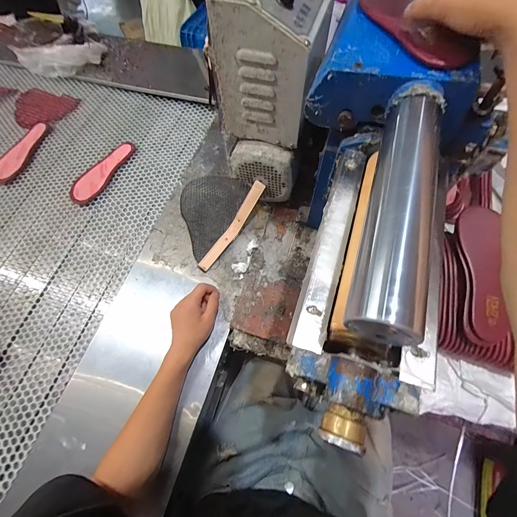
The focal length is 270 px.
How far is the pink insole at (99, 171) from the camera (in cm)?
71.5
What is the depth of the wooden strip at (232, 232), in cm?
57.4
